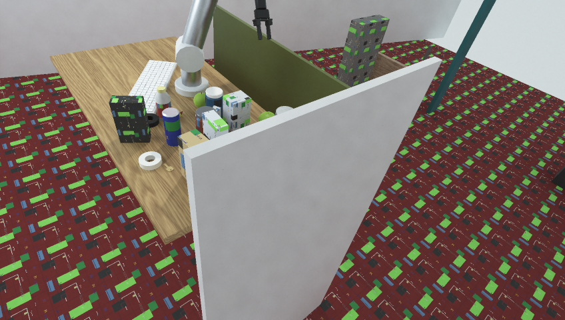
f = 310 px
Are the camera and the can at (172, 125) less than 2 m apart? Yep.
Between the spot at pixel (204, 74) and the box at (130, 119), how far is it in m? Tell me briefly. I'd say 0.56 m.
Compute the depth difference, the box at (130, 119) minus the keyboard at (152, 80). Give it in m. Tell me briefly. Approximately -0.34 m.
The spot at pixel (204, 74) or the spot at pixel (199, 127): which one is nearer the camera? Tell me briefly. Pretty sure it's the spot at pixel (199, 127).
